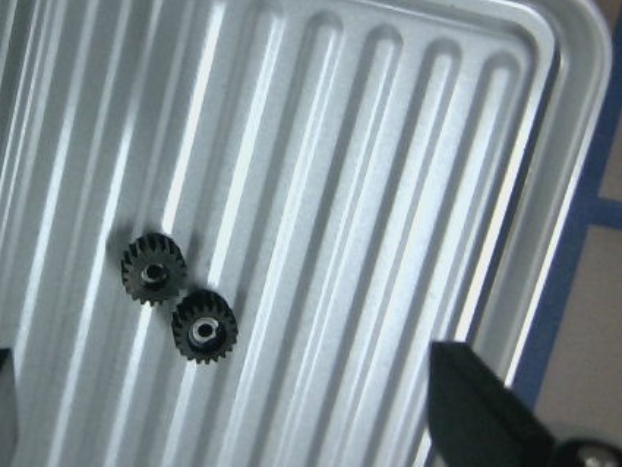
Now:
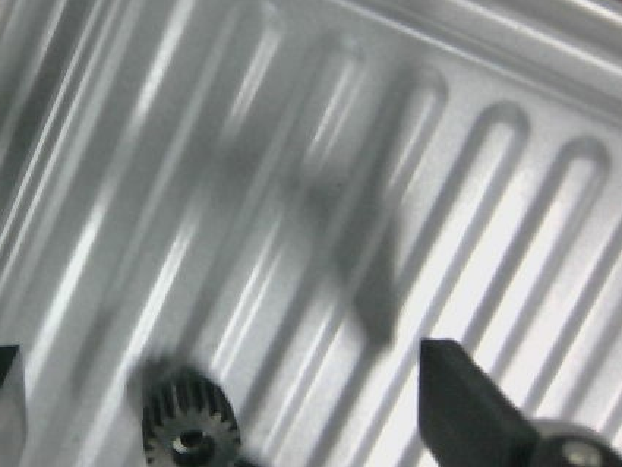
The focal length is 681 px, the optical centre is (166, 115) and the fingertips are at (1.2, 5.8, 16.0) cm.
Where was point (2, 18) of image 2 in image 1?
out of view
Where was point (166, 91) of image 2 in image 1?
[95, 43]
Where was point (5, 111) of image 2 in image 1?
out of view
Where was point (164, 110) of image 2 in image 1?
[97, 56]
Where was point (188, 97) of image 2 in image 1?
[111, 44]
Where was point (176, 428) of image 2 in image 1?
[141, 264]
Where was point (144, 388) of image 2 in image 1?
[118, 248]
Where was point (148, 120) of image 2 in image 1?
[88, 65]
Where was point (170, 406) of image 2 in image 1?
[134, 250]
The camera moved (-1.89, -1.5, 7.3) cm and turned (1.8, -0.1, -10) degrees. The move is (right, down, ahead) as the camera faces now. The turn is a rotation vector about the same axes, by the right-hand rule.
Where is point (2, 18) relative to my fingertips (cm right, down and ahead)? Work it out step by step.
In image 1: out of view, so can't triangulate
Depth by eye ≈ 14.3 cm
Right of the camera = (x - centre x) · depth / focal length = (2 - 166) · 14.3 / 681 = -3.4 cm
Down from the camera = (y - centre y) · depth / focal length = (18 - 115) · 14.3 / 681 = -2.0 cm
Offset = (right, down, depth) - fingertips = (-3.4, -2.0, 14.3) - (1.2, 5.8, 16.0) = (-4.6, -7.8, -1.7) cm
Is that point where the fingertips would close? no
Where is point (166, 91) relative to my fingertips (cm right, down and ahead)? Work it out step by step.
In image 1: (95, 43)
Lens distortion: small
Corrected for the turn = (95, 43) rotated by (-1.8, 0.1, 10) degrees = (108, 53)
Parallax in x = 108 - 166 = -58 px
Pixels from centre = 108 - 166 = -58 px
Depth = (focal length · move right - pixels from centre · move ahead) / parallax = (681 · (-1.89) - (-58) · 7.3) / (-58) = (-1287.09 - (-423.4)) / (-58) = -863.69 / (-58) = 14.9 cm
Right of the camera = (x - centre x) · depth / focal length = (166 - 166) · 14.9 / 681 = 0.0 cm
Down from the camera = (y - centre y) · depth / focal length = (91 - 115) · 14.9 / 681 = -0.5 cm
Offset = (right, down, depth) - fingertips = (0.0, -0.5, 14.9) - (1.2, 5.8, 16.0) = (-1.2, -6.3, -1.1) cm
Is that point where the fingertips would close? no
